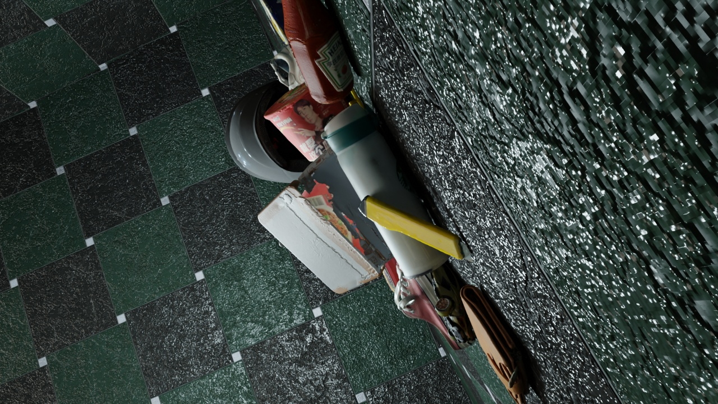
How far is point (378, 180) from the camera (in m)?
0.611
